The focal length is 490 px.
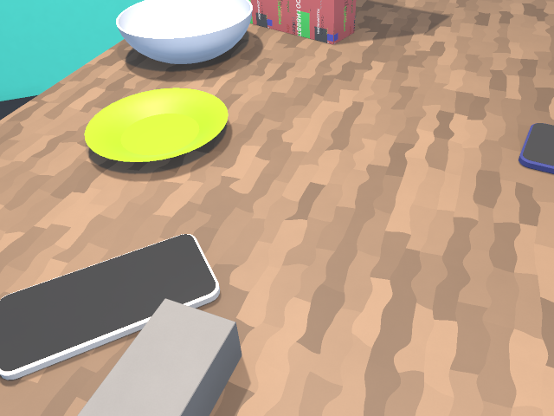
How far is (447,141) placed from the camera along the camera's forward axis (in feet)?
1.619

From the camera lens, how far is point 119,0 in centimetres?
256.3

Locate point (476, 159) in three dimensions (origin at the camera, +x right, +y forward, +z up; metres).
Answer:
(0.191, 0.467, 0.046)

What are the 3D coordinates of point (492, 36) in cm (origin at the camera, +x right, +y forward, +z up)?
(30.2, 68.5, 24.0)

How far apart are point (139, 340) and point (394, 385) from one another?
0.156 metres

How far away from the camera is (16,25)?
251.1cm

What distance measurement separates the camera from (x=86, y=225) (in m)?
0.427

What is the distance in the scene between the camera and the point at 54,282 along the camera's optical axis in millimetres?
367

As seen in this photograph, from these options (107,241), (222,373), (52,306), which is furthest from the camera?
(107,241)

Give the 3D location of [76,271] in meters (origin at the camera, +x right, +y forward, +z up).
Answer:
(-0.153, 0.374, -0.049)

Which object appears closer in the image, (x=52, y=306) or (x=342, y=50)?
(x=52, y=306)

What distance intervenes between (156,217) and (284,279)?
0.445 ft

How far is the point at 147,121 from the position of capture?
55.1cm

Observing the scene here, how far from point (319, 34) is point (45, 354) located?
1.826 ft

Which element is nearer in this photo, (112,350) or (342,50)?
(112,350)

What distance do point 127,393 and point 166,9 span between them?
0.628 m

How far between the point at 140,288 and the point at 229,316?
7.0 cm

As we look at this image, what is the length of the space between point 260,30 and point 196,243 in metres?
0.474

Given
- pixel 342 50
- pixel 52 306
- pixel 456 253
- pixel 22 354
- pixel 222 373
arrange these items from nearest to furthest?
1. pixel 222 373
2. pixel 22 354
3. pixel 52 306
4. pixel 456 253
5. pixel 342 50

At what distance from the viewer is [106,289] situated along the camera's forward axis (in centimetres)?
35.8

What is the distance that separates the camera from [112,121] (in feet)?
1.772

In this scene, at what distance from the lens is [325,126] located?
1.734 ft
